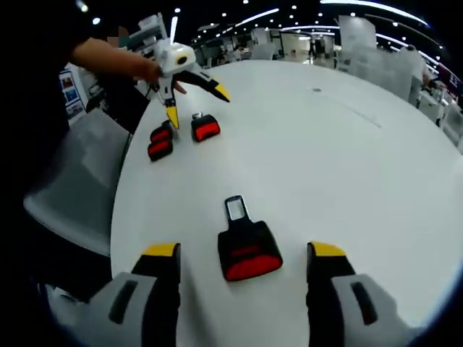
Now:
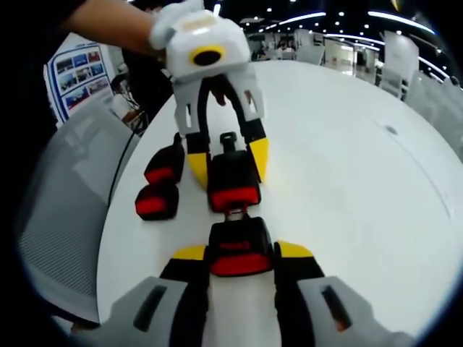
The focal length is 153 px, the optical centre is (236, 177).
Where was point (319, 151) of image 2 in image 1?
[254, 109]
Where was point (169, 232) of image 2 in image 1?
[171, 160]
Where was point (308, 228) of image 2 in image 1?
[246, 136]
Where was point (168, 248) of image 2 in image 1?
[171, 166]
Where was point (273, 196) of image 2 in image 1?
[226, 130]
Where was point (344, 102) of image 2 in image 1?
[282, 81]
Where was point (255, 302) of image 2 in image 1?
[222, 169]
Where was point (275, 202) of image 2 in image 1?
[227, 131]
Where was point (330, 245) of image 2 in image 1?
[260, 139]
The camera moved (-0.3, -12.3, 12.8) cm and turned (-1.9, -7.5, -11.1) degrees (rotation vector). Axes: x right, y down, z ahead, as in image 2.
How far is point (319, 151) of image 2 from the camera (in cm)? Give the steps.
Match in image 1: (254, 109)
Lens distortion: too large to triangulate
Depth by eye ≈ 19.8 cm
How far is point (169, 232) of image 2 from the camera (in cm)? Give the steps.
Match in image 1: (171, 160)
Lens distortion: too large to triangulate
Depth by eye ≈ 15.2 cm
